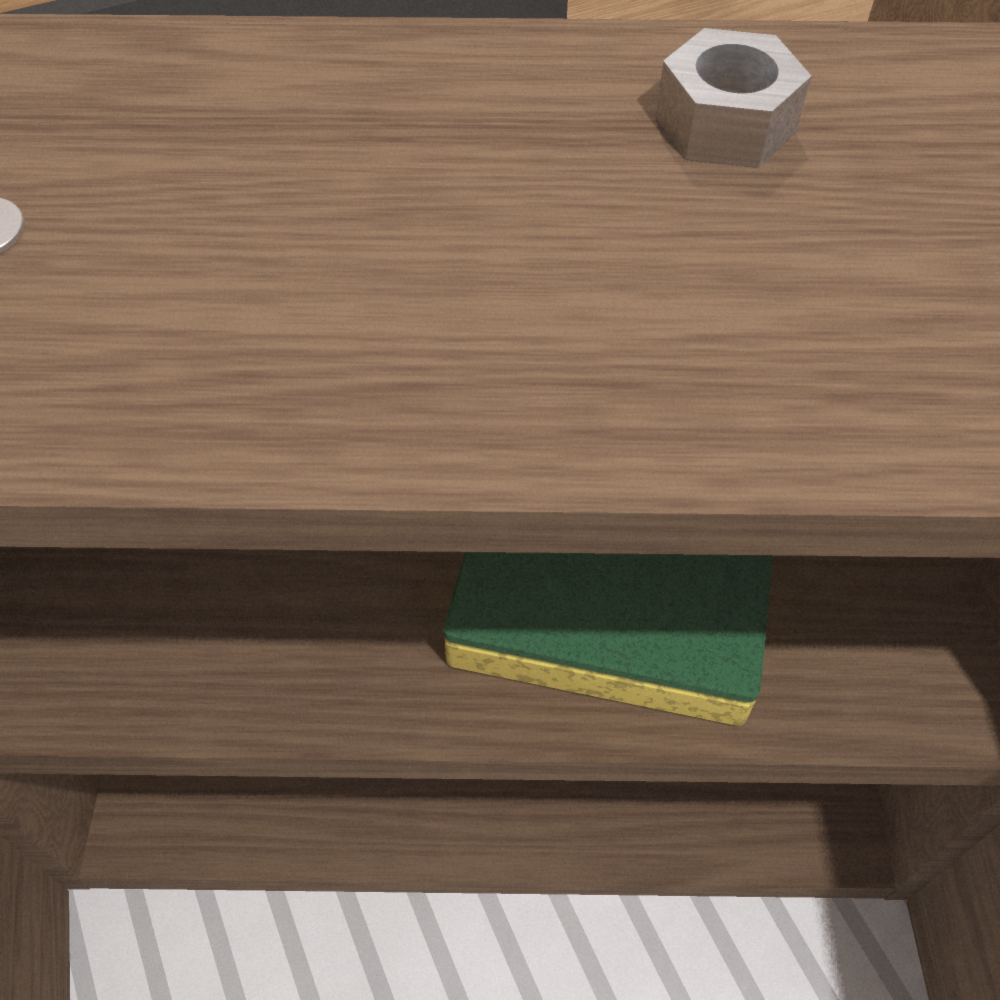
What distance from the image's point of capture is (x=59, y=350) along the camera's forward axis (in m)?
0.241

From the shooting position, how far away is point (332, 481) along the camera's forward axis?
0.221 metres

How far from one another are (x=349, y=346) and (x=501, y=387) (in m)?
0.036

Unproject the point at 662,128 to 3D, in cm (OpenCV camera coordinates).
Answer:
(4.3, -9.8, 28.6)

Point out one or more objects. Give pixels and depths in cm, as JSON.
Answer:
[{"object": "nut", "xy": [727, 115], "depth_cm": 26.6}]

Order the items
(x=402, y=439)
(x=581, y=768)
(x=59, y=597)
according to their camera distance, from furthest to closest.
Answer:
(x=59, y=597)
(x=581, y=768)
(x=402, y=439)

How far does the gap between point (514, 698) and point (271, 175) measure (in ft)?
0.564

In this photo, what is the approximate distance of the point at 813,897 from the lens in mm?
457

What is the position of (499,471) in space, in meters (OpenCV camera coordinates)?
(0.000, -0.006, 0.223)

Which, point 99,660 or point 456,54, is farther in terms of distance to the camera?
point 99,660

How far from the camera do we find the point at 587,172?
276mm

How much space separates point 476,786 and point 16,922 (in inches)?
7.23

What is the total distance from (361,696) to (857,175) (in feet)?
0.686

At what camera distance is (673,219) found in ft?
0.873

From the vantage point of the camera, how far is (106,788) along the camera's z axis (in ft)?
1.532

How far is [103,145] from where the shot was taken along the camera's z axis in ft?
0.923

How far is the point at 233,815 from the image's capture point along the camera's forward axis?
46.1 centimetres

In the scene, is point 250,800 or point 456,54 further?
point 250,800
